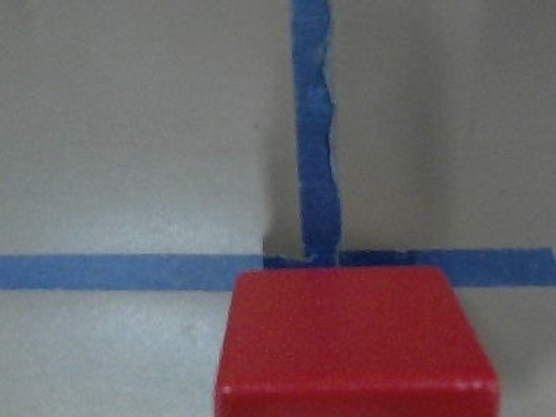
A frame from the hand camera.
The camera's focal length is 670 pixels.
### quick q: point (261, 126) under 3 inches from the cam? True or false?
False

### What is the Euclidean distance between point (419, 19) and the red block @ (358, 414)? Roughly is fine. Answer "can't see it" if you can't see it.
3 inches

